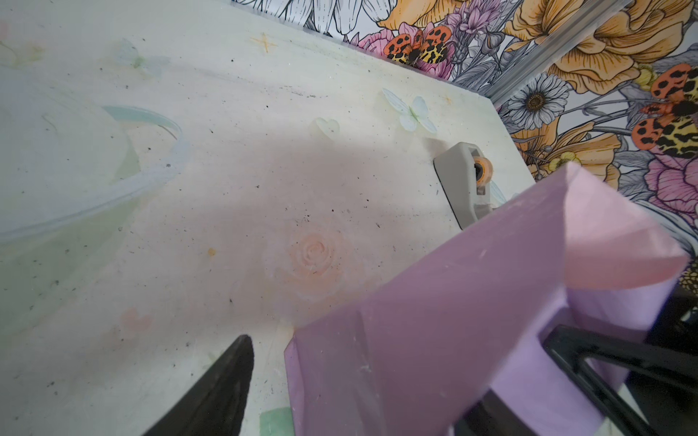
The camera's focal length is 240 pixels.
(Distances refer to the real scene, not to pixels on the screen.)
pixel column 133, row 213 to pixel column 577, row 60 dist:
83.3 centimeters
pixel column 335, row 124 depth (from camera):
32.3 centimeters
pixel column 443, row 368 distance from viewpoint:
6.9 centimeters
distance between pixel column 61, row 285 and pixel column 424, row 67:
64.0 centimeters
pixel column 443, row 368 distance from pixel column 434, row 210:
29.7 centimeters
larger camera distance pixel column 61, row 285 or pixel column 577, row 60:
pixel column 577, row 60
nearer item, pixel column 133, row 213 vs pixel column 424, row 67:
pixel column 133, row 213
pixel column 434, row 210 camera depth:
34.5 centimeters
